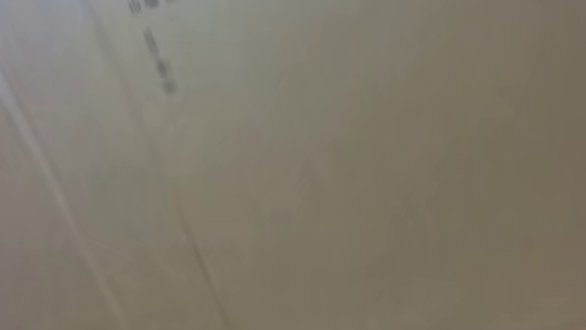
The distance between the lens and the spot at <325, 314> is seventy-four centimetres.
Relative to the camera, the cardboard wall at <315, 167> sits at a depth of sixty-nine centimetres.
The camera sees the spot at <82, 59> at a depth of sixty-seven centimetres.
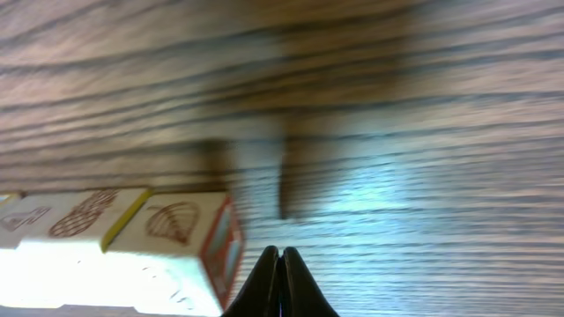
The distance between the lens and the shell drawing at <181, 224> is nine centimetres.
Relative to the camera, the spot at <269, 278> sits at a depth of seven centimetres.
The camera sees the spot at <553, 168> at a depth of eight centimetres.
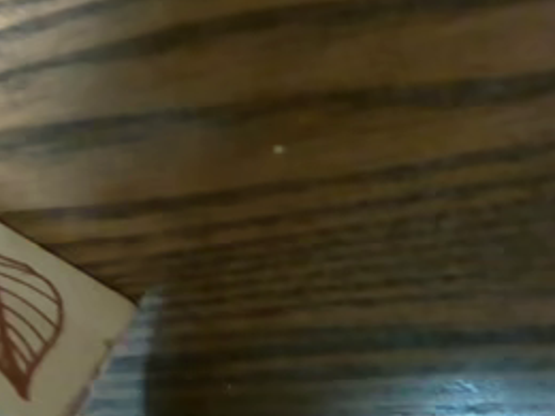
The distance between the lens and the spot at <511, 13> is seven centimetres.
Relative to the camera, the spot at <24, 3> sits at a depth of eight centimetres.
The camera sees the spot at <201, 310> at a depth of nine centimetres.
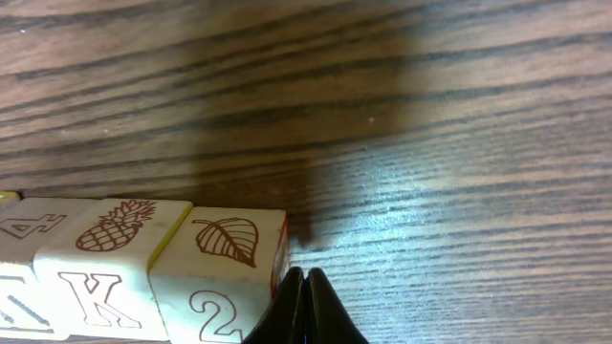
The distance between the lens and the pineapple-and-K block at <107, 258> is eight centimetres.
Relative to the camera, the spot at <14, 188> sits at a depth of ten centimetres.
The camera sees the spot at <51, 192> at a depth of ten centimetres.
